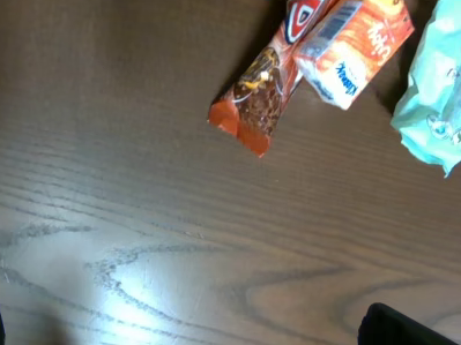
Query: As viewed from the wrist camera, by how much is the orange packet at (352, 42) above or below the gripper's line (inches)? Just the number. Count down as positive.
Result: -2.1
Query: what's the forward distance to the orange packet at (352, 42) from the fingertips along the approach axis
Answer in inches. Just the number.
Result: 7.1
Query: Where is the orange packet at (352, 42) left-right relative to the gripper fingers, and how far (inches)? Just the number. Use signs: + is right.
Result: 4.3
